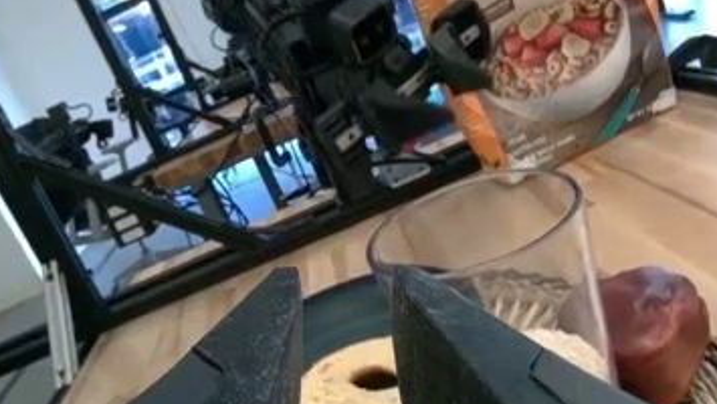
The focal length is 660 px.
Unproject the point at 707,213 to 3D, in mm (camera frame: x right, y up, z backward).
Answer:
(246, -8, -490)

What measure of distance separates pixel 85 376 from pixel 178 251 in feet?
0.766

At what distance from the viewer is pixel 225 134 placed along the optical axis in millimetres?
1239

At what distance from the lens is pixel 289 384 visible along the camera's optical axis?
0.251 feet

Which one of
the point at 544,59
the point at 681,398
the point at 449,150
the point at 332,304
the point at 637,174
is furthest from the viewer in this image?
the point at 449,150

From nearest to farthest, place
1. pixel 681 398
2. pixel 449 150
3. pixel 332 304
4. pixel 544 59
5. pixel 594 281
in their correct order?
1. pixel 594 281
2. pixel 681 398
3. pixel 332 304
4. pixel 544 59
5. pixel 449 150

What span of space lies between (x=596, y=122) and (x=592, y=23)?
0.097 metres

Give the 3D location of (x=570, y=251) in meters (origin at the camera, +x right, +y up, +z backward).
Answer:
(0.070, -0.016, -0.228)

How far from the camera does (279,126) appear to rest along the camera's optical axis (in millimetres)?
1180

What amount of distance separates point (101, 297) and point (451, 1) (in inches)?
20.09

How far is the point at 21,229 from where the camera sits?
28.04 inches

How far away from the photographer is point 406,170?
2.557 feet

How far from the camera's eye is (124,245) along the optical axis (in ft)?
2.739

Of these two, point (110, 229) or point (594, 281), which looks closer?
point (594, 281)

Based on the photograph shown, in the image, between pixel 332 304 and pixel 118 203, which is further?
pixel 118 203

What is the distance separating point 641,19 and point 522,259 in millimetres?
545

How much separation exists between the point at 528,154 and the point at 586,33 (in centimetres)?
13.3

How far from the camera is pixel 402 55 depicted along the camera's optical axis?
0.562m

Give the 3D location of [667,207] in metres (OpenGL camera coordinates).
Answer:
(0.231, -0.004, -0.518)

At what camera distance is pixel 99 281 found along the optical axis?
0.802 m

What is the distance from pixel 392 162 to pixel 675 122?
0.297 meters

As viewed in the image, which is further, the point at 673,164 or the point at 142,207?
the point at 142,207

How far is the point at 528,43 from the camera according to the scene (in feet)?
2.161
